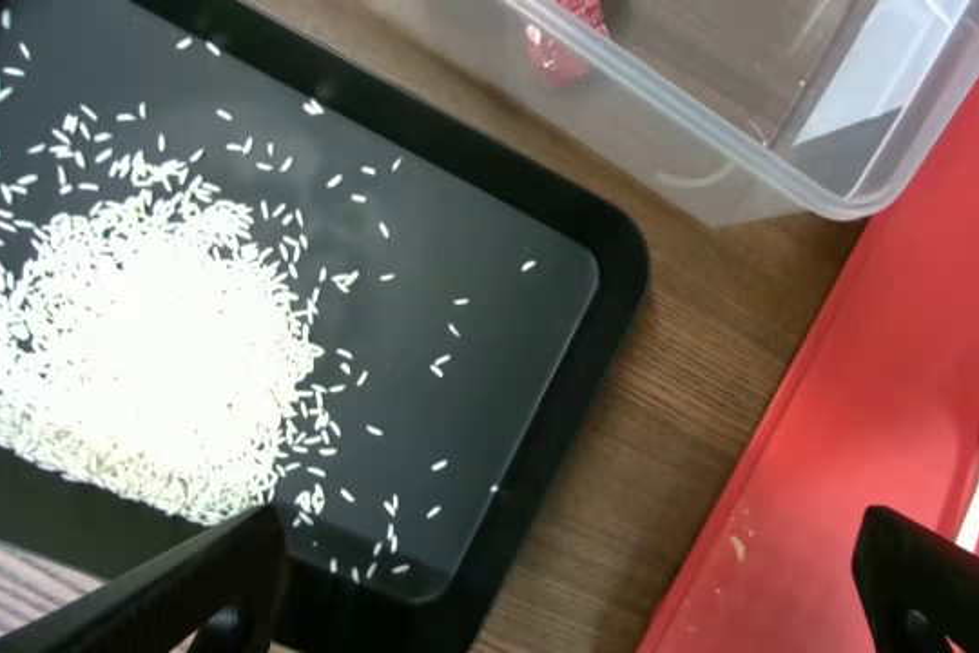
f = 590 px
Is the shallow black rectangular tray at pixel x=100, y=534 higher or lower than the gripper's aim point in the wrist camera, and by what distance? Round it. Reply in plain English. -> Just 3 in down.
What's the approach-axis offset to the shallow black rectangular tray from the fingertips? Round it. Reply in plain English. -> The shallow black rectangular tray: 3 in.
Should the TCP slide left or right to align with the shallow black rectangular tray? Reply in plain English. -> From what I can see, left.
